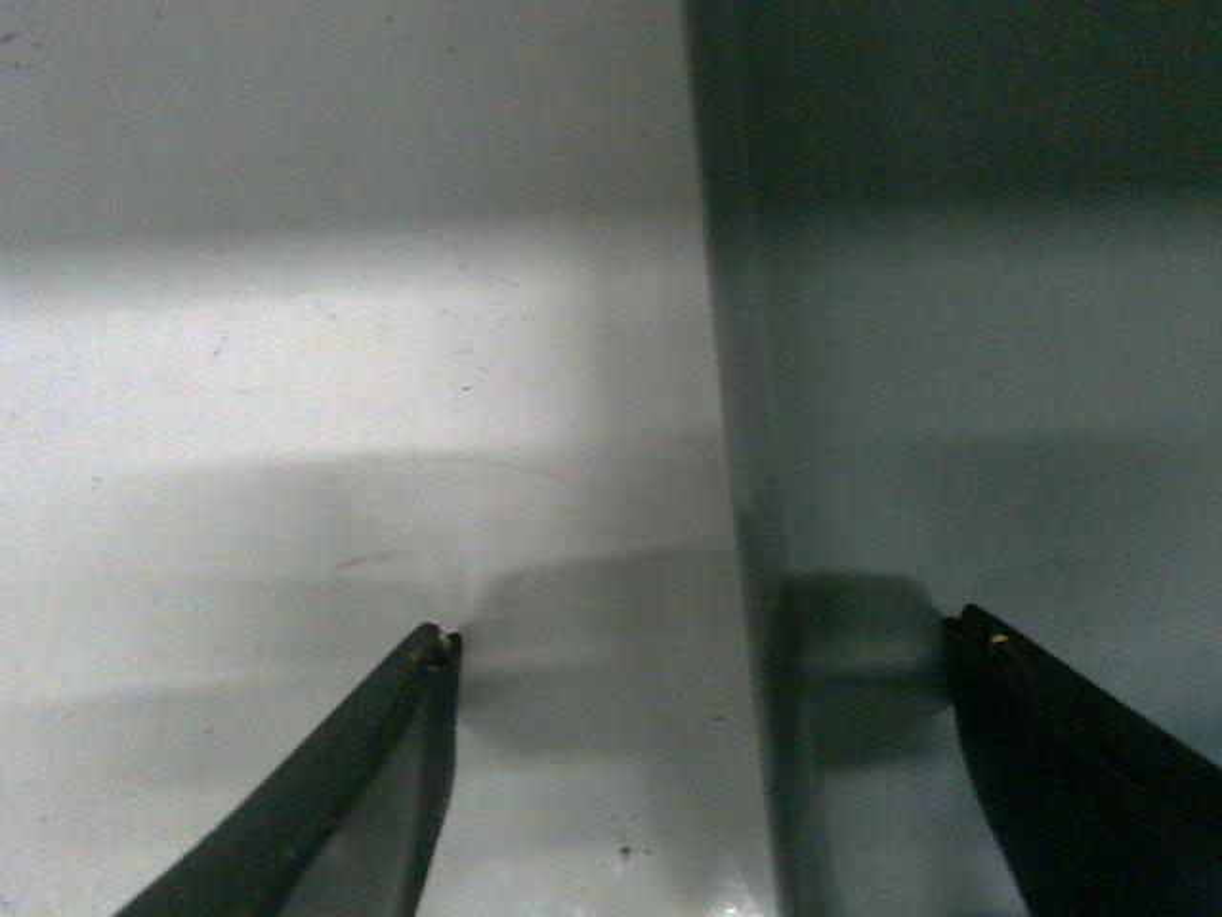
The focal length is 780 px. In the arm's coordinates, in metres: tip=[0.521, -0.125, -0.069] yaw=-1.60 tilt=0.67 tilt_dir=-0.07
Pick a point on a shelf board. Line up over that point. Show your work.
Shelf board: pixel (344, 383)
Spot straight below the gripper: (691, 646)
Error right in the picture ≈ -0.047 m
Error up in the picture ≈ 0.039 m
Picture right, in the arm's axes = (cos(yaw), sin(yaw)) = (cos(-1.60), sin(-1.60)) = (-0.029, -1.000)
Picture up, in the arm's axes = (-sin(yaw), cos(yaw)) = (1.000, -0.029)
Move = error right × picture right + error up × picture up = -0.047 × (-0.029, -1.000) + 0.039 × (1.000, -0.029) = (0.040, 0.046) m
Target = tip + move = (0.521, -0.125) + (0.040, 0.046) = (0.561, -0.079) m
Length of the move = √(0.040² + 0.046²) = 0.061 m
Already lined up (within 0.02 m)? 0.061 ≥ 0.02, so no
